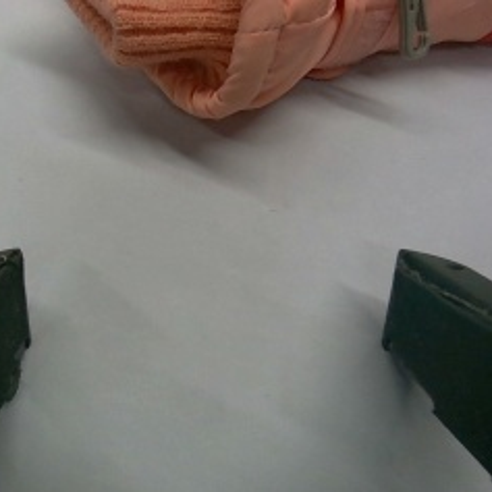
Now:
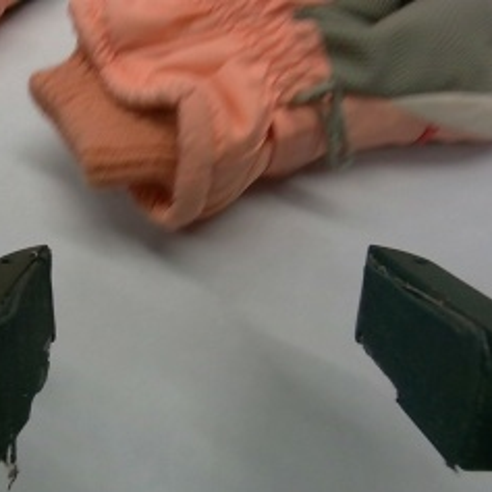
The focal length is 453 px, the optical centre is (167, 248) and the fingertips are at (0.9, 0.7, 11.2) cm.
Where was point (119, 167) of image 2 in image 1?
[159, 30]
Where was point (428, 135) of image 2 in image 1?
out of view
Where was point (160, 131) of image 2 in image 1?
out of view
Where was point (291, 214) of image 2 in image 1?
[347, 118]
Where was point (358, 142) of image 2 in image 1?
[430, 27]
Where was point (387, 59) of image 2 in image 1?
out of view
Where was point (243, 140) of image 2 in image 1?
[315, 2]
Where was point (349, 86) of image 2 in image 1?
out of view
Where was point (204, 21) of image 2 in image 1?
out of view
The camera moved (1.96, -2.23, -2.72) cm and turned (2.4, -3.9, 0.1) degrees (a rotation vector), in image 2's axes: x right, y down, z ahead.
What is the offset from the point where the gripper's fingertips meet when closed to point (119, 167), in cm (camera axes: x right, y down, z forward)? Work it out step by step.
Match in image 1: (159, 30)
Lens distortion: small
Without the rotation = (159, 30) rotated by (-2.4, 3.9, -0.1) degrees = (189, 53)
Shift in y = 53 - 167 = -114 px
Pixels from centre = 53 - 248 = -195 px
Depth = (focal length * move down - pixels from centre * move ahead) / shift = (453 * (-2.23) - (-195) * (-2.72)) / (-114) = (-1010.19 - 530.4) / (-114) = -1540.59 / (-114) = 13.5 cm
Right of the camera = (x - centre x) * depth / focal length = (119 - 167) * 13.5 / 453 = -1.4 cm
Down from the camera = (y - centre y) * depth / focal length = (167 - 248) * 13.5 / 453 = -2.4 cm
Offset = (right, down, depth) - fingertips = (-1.4, -2.4, 13.5) - (0.9, 0.7, 11.2) = (-2.3, -3.1, 2.3) cm
Would closing now pinch that exact spot? no
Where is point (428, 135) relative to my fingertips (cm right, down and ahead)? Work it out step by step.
Match in image 1: out of view, so can't triangulate
Estimated depth ~ 16.1 cm
Right of the camera = (x - centre x) * depth / focal length = (428 - 167) * 16.1 / 453 = 9.3 cm
Down from the camera = (y - centre y) * depth / focal length = (135 - 248) * 16.1 / 453 = -4.0 cm
Offset = (right, down, depth) - fingertips = (9.3, -4.0, 16.1) - (0.9, 0.7, 11.2) = (8.4, -4.7, 4.9) cm
Would closing now pinch that exact spot? no
